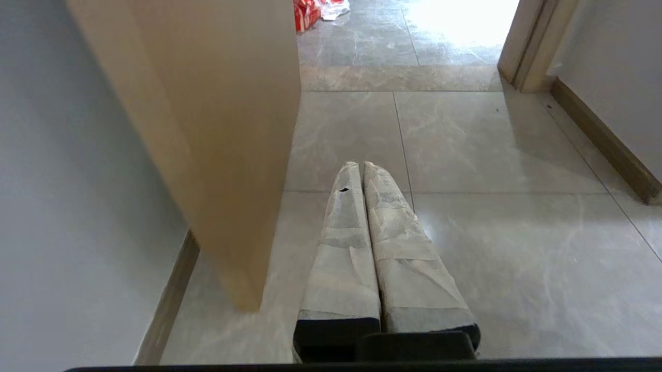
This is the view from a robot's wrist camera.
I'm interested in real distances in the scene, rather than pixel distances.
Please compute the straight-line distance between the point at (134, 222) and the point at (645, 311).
~1.128 m
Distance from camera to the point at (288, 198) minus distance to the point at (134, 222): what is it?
~0.403 m
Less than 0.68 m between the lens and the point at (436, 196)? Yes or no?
no
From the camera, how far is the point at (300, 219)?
~0.989 m
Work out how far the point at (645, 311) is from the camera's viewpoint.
~0.776 m
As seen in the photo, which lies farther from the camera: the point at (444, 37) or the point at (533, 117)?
the point at (444, 37)
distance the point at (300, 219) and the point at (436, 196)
~0.421 m
